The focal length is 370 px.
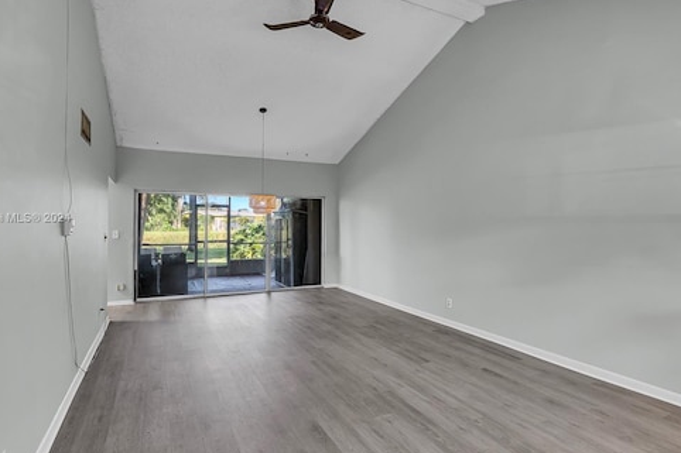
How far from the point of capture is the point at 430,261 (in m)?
5.48

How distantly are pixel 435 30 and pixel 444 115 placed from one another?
3.56 feet

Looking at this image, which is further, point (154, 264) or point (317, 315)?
point (154, 264)

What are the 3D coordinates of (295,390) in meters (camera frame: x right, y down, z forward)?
(-0.38, 1.39, 3.22)

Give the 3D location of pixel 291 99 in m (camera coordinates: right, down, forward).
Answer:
(-0.75, -1.96, 5.72)

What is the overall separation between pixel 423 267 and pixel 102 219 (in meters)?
4.28

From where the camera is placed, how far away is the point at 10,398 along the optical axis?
1.78 m

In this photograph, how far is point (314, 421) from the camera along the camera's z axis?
2.73 meters

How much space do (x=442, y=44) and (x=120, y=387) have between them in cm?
541

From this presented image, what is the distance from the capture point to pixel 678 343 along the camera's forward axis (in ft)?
9.86

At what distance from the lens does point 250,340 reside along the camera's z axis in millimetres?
4543

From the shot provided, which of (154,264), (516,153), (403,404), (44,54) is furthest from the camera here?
(154,264)

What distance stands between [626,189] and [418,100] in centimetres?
314

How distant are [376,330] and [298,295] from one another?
2.64 meters

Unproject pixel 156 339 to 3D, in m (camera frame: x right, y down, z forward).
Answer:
(-2.24, 1.37, 4.58)

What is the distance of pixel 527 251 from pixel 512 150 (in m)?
1.17

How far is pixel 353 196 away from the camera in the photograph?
7581 millimetres

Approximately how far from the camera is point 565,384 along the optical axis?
337 centimetres

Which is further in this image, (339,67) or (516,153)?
(339,67)

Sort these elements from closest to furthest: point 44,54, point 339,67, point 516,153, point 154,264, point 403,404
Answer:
point 44,54
point 403,404
point 516,153
point 339,67
point 154,264

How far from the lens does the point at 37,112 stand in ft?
6.90

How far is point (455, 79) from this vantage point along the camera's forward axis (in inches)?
195

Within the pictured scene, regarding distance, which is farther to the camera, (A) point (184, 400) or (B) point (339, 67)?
(B) point (339, 67)
